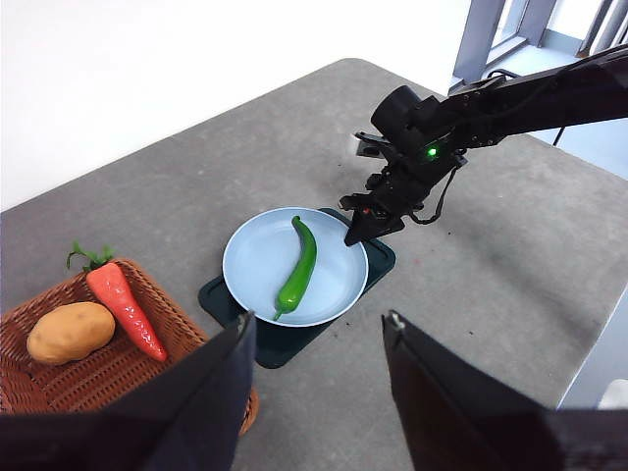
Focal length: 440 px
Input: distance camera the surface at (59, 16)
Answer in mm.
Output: It's 624 millimetres away.
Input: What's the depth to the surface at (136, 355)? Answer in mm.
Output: Maybe 541 millimetres.
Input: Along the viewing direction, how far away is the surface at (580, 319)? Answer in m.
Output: About 0.631 metres from the camera.
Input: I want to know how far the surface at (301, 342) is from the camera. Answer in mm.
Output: I'd say 574 millimetres.
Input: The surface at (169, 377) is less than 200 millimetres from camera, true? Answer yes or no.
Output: yes
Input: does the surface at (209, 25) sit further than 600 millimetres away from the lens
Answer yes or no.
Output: yes
